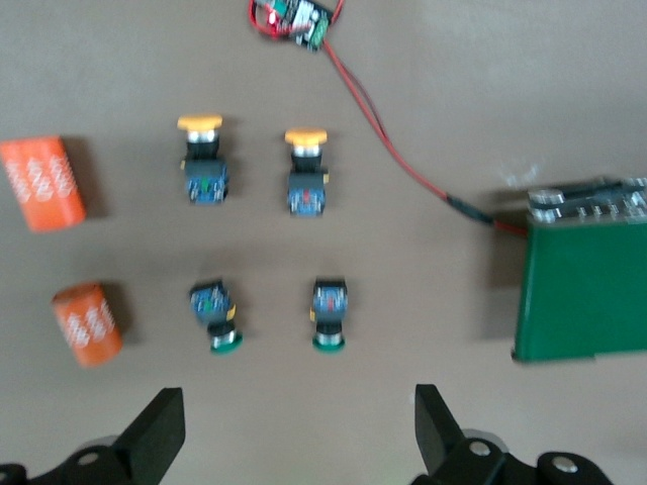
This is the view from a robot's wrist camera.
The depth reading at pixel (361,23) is 34 cm.
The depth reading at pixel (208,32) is 34 cm.
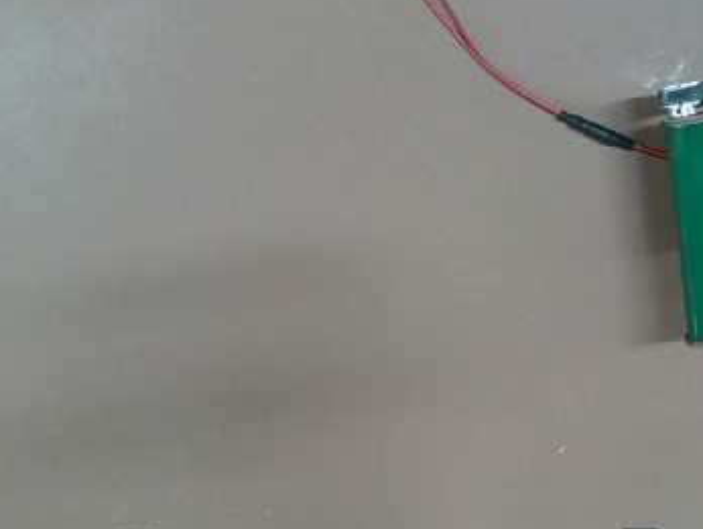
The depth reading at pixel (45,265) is 65 cm.
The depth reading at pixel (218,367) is 65 cm.
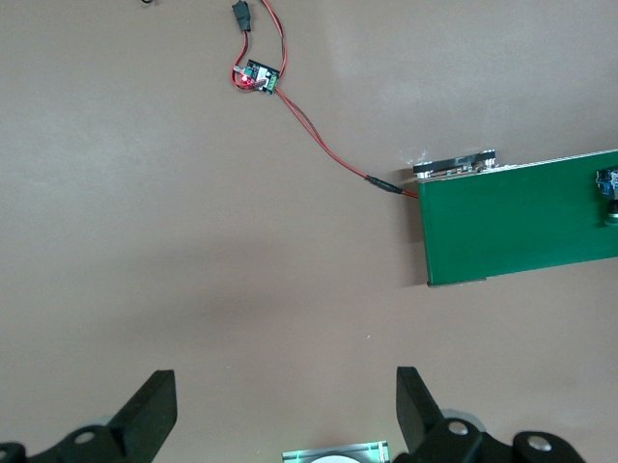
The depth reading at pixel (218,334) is 64 cm.
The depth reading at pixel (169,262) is 62 cm.
